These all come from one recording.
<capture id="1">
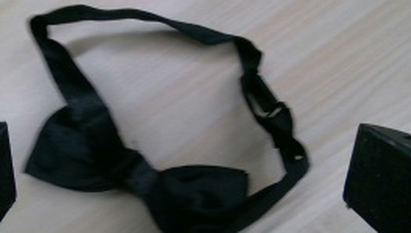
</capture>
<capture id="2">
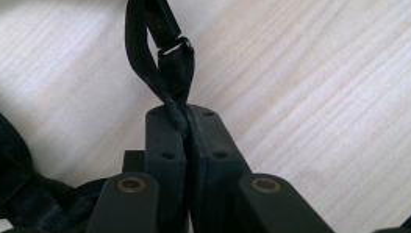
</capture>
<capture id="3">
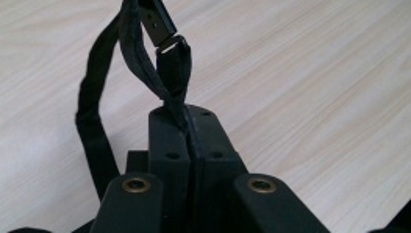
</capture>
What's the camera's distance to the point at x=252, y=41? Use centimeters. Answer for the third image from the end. 18 cm or so.
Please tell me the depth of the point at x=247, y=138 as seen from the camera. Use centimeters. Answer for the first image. Roughly 17 cm.
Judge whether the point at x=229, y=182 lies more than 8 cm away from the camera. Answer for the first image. Yes
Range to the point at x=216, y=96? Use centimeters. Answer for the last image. Maybe 25 cm.
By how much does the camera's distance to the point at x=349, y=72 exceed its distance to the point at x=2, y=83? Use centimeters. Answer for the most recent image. Approximately 7 cm.
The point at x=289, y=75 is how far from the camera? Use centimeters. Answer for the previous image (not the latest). Approximately 14 cm.
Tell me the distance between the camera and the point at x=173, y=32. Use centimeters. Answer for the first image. About 18 cm.
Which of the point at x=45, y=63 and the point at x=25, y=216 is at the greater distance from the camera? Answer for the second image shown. The point at x=45, y=63 is further.
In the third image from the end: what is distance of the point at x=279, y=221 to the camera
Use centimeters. The camera is 16 cm from the point at x=279, y=221.
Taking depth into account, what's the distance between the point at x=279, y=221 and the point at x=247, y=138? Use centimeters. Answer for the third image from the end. roughly 4 cm
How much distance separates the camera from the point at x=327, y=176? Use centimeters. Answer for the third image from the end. It's roughly 17 cm from the lens.
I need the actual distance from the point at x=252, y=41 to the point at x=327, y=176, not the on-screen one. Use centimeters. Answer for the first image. Somewhere around 8 cm.
